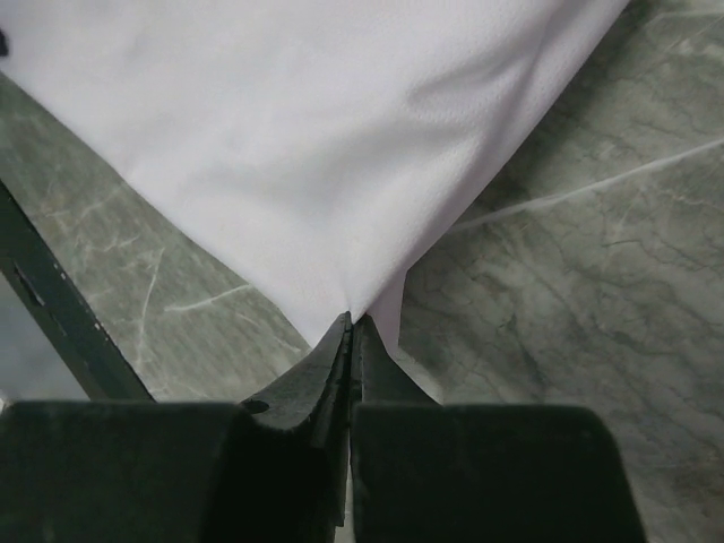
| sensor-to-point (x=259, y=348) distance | 241 millimetres |
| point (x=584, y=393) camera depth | 144 millimetres |
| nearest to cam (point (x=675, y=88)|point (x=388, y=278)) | Point (x=675, y=88) |
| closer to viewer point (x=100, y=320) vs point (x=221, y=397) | Point (x=221, y=397) |
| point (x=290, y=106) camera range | 147 millimetres |
